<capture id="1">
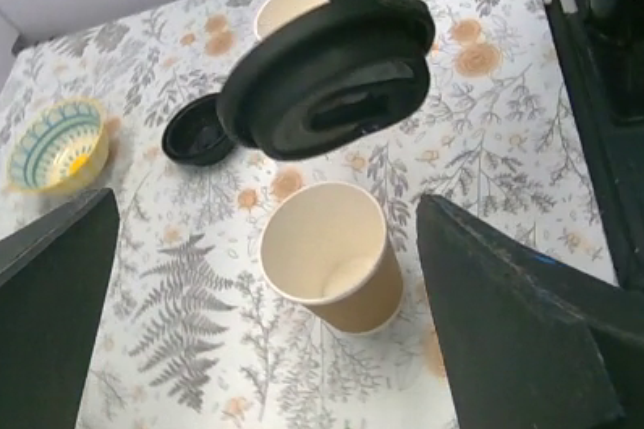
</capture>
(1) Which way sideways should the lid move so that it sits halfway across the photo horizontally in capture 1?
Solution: right
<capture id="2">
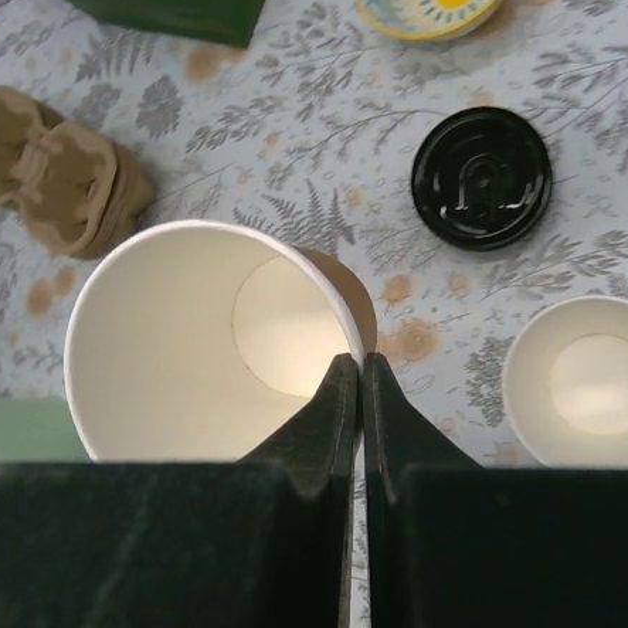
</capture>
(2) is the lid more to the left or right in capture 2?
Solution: right
